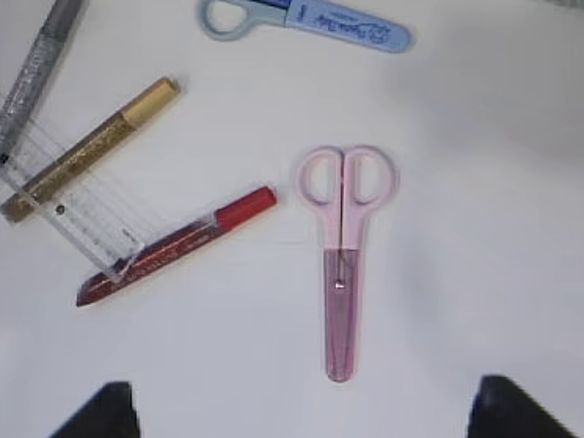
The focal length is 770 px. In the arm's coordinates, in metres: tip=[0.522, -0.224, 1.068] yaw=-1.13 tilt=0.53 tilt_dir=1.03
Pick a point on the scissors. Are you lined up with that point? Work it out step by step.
Scissors: at (269, 5)
Spot straight below the gripper: (462, 293)
Offset right in the picture ≈ -0.106 m
Offset up in the picture ≈ 0.157 m
Picture right, in the arm's axes = (cos(yaw), sin(yaw)) = (cos(-1.13), sin(-1.13)) = (0.427, -0.904)
Picture up, in the arm's axes = (-sin(yaw), cos(yaw)) = (0.904, 0.427)
Move = offset right · picture right + offset up · picture up = -0.106 · (0.427, -0.904) + 0.157 · (0.904, 0.427) = (0.097, 0.163) m
Goal = tip + move = (0.522, -0.224) + (0.097, 0.163) = (0.619, -0.061) m
Distance to move = √(0.097² + 0.163²) = 0.190 m
Lined up (within 0.02 m)? 0.190 ≥ 0.02, so no
